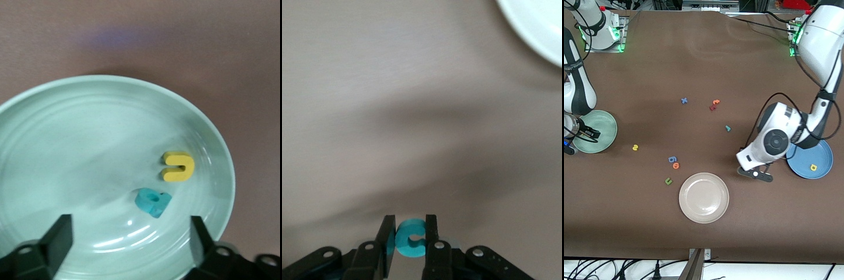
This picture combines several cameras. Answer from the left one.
1. Is the green plate located at 30,151 located at the right of the gripper, in this picture? Yes or no?
No
2. Check the wrist cam and decide if the hand goes up or down to aim at the green plate located at 30,151.
Needs to go up.
